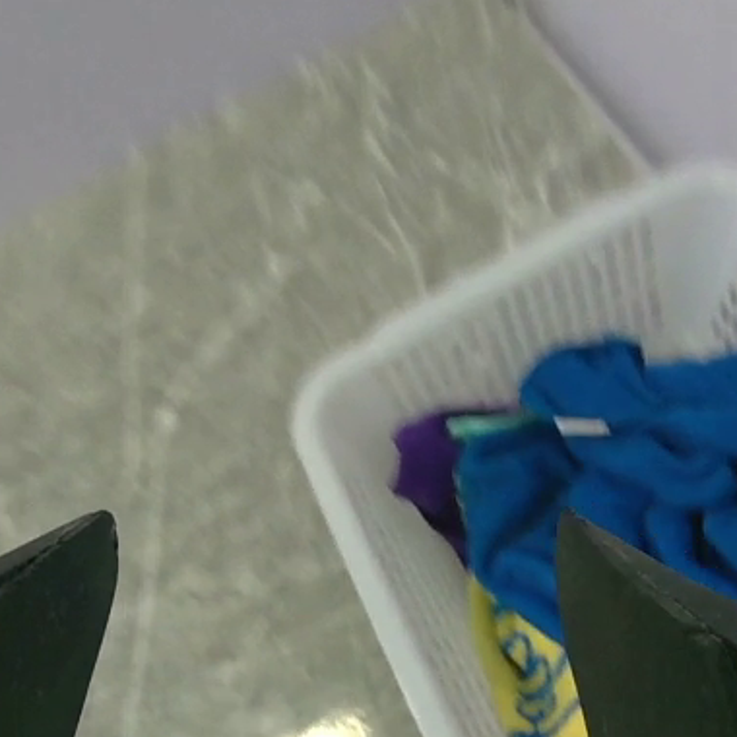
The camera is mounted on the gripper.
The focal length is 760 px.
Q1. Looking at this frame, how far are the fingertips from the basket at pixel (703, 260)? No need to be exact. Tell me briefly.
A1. Roughly 33 centimetres.

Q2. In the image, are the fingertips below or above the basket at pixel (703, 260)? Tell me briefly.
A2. In the image, the fingertips are below the basket at pixel (703, 260).

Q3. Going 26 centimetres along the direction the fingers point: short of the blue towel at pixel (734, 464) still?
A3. no

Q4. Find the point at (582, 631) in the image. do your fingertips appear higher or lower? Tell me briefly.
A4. The fingertips are higher in the image.

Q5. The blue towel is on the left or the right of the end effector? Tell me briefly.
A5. Right!

